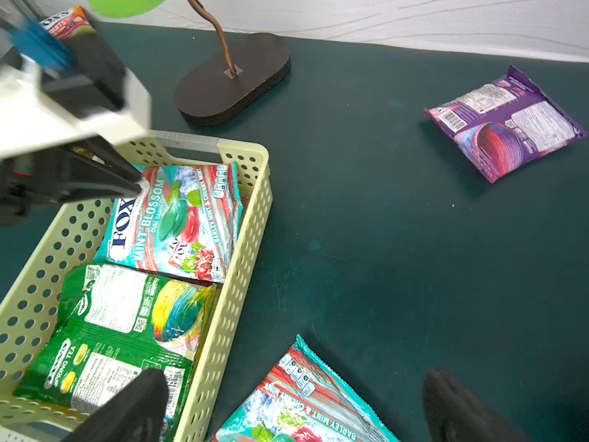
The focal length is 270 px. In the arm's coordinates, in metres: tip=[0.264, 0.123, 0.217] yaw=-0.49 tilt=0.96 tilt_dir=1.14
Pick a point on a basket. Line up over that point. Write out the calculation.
Basket: at (6, 420)
Spot straight below the gripper: (307, 387)
Error right in the image ~ -0.246 m
Error up in the image ~ -0.025 m
Image right, in the arm's axes = (cos(yaw), sin(yaw)) = (cos(-0.49), sin(-0.49)) = (0.882, -0.471)
Image up, in the arm's axes = (-sin(yaw), cos(yaw)) = (0.471, 0.882)
Move = error right * image right + error up * image up = -0.246 * (0.882, -0.471) + (-0.025) * (0.471, 0.882) = (-0.229, 0.094) m
Goal = tip + move = (0.264, 0.123) + (-0.229, 0.094) = (0.035, 0.217) m
Length of the move = sqrt((-0.229)**2 + 0.094**2) = 0.248 m
Already lined up (within 0.02 m)? 0.248 >= 0.02, so no
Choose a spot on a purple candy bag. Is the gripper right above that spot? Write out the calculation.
Purple candy bag: at (506, 125)
Spot straight below the gripper: (307, 387)
Error right in the image ~ 0.275 m
Error up in the image ~ 0.294 m
Image right, in the arm's axes = (cos(yaw), sin(yaw)) = (cos(-0.49), sin(-0.49)) = (0.882, -0.471)
Image up, in the arm's axes = (-sin(yaw), cos(yaw)) = (0.471, 0.882)
Move = error right * image right + error up * image up = 0.275 * (0.882, -0.471) + 0.294 * (0.471, 0.882) = (0.381, 0.130) m
Goal = tip + move = (0.264, 0.123) + (0.381, 0.130) = (0.645, 0.253) m
Length of the move = sqrt(0.381**2 + 0.130**2) = 0.403 m
Lined up (within 0.02 m)? 0.403 >= 0.02, so no
